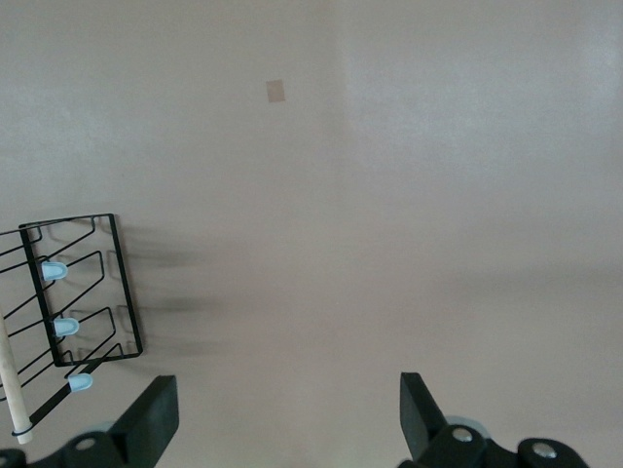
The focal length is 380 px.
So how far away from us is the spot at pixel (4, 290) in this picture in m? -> It's roughly 0.573 m from the lens.
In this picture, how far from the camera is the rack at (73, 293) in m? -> I'd estimate 0.580 m.
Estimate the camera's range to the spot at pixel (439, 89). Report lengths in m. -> The spot at pixel (439, 89) sits about 0.550 m away.
